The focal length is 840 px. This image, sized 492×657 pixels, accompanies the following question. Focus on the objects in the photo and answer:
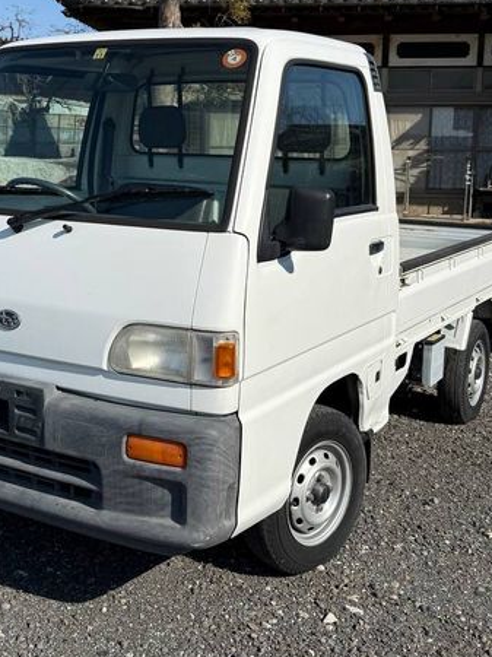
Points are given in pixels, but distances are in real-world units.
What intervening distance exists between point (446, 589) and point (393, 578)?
0.64 ft

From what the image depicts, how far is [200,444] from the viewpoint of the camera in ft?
8.37

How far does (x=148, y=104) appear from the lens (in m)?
3.21

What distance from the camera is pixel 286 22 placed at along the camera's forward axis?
46.6ft

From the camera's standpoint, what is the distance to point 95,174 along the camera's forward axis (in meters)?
3.18

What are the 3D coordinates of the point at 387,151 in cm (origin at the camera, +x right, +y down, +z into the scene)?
(60, -75, 355)

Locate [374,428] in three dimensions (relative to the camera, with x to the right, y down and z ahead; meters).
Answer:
(0.53, 0.41, 3.63)

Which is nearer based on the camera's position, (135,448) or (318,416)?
(135,448)

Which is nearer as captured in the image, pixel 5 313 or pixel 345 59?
pixel 5 313

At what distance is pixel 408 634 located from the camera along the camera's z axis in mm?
3053

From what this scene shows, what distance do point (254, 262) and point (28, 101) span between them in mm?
1356

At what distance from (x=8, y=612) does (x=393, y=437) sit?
2.54m

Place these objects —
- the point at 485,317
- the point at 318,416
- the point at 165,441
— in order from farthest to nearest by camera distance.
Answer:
the point at 485,317 > the point at 318,416 > the point at 165,441

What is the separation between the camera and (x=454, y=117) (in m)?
14.6

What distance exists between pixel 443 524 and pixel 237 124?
2.07 m

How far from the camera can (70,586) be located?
10.6ft

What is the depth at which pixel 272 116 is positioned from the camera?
2819 mm

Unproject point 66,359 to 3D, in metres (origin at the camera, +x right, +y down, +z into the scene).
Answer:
(-0.58, 0.10, 2.71)

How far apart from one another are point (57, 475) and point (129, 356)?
1.55 feet

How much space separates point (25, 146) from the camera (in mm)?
3228

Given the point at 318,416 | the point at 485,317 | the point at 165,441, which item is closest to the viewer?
the point at 165,441

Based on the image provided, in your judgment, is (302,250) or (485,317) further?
(485,317)

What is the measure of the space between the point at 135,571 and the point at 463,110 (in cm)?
1285
